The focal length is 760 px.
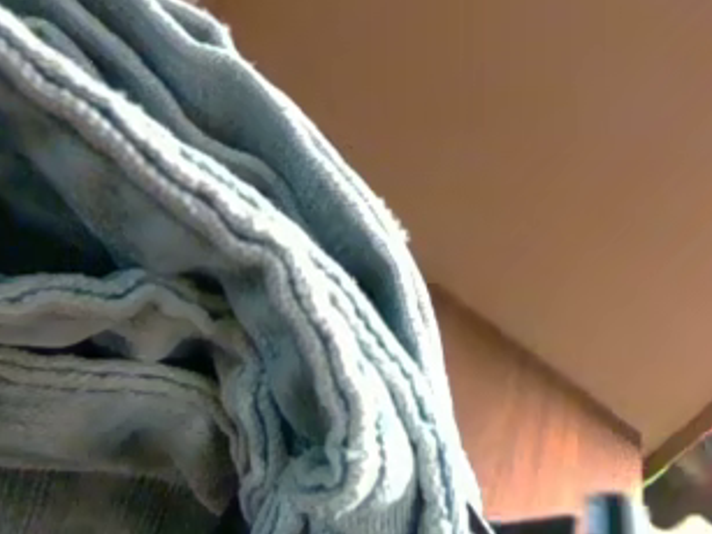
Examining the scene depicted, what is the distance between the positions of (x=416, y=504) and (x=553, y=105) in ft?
2.448

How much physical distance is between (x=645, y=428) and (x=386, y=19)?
0.542m

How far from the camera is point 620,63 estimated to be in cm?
72.7

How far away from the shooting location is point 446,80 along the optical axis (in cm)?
80.5

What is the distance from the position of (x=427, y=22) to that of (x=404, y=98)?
0.284ft

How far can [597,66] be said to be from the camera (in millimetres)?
737

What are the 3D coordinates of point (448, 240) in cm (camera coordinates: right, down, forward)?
(10.8, -3.1, 87.8)

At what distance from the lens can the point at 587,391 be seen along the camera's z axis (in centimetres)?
87.8

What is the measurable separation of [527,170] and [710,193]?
18.2 cm

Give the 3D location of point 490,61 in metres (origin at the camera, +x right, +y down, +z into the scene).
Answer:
(0.140, -0.213, 0.778)

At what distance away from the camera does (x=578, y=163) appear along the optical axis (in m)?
0.782

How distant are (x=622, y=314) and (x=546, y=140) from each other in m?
0.210

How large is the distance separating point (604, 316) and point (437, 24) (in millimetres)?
366

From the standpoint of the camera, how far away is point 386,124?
0.852 m

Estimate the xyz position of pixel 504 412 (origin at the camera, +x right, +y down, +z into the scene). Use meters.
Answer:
(0.155, 0.151, 0.791)

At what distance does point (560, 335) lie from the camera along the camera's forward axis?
0.864 m

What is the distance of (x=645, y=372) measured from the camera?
0.836 m

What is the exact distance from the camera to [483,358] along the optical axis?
0.847 metres
